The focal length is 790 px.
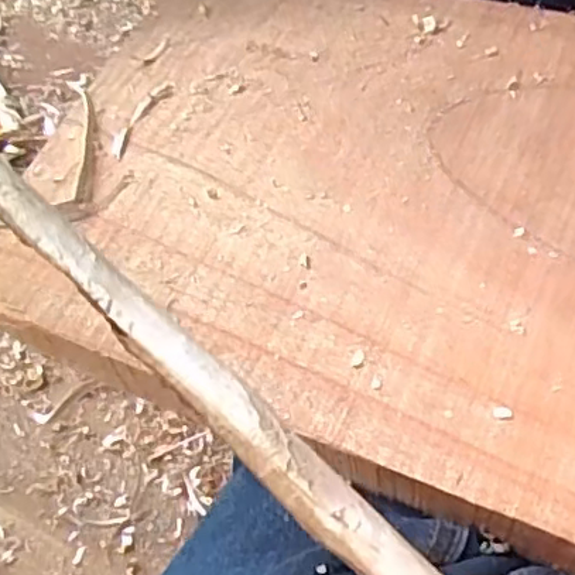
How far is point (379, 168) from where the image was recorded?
11.01 inches

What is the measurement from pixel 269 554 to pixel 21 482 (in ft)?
0.74

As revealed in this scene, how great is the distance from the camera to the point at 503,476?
214 mm

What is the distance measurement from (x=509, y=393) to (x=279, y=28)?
185mm

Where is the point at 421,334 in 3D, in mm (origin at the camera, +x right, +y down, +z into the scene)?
(41, 14, 242)

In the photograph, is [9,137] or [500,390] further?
[9,137]

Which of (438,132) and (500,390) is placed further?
(438,132)

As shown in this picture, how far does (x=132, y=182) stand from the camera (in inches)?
11.57

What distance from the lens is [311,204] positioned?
27.6cm

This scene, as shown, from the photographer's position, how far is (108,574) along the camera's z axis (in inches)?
15.28

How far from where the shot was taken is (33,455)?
0.41 meters

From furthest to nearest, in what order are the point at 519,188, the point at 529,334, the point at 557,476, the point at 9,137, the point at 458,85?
the point at 9,137, the point at 458,85, the point at 519,188, the point at 529,334, the point at 557,476

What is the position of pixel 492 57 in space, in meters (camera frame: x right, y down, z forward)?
(0.078, -0.087, 0.303)

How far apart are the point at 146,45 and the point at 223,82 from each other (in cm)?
4.2

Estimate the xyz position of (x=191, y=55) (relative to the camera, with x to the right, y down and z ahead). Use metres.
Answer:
(-0.039, -0.095, 0.328)

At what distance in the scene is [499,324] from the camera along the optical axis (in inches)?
9.44

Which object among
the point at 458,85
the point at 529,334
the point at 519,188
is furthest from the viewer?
the point at 458,85

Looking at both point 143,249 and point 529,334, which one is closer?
point 529,334

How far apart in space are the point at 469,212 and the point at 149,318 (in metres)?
0.12

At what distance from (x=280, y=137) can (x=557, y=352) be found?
0.13 m

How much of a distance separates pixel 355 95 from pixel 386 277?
3.32 inches

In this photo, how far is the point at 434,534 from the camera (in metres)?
0.21

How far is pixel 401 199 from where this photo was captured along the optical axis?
0.889 feet
